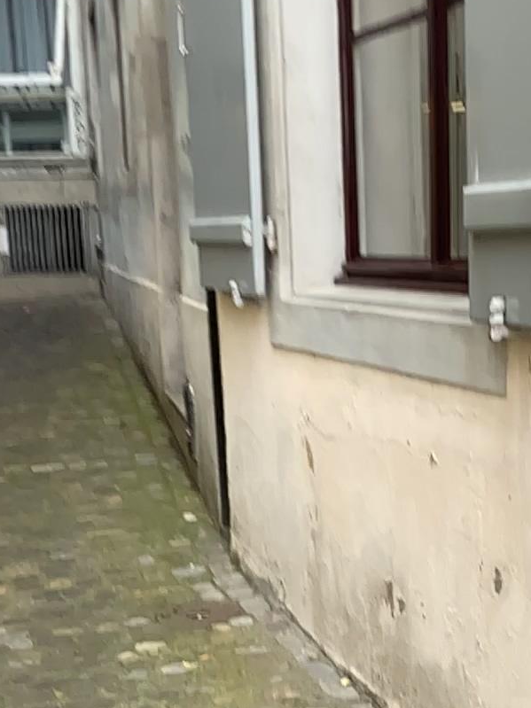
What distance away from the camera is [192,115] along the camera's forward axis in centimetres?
419

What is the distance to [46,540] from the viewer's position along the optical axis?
191 inches

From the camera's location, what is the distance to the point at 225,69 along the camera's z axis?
408 centimetres

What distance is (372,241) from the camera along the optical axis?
418 cm

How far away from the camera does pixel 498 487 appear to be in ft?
8.76

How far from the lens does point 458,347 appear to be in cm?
277

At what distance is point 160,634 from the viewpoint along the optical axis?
155 inches

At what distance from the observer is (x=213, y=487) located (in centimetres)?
497

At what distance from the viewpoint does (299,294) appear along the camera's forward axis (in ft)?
12.2
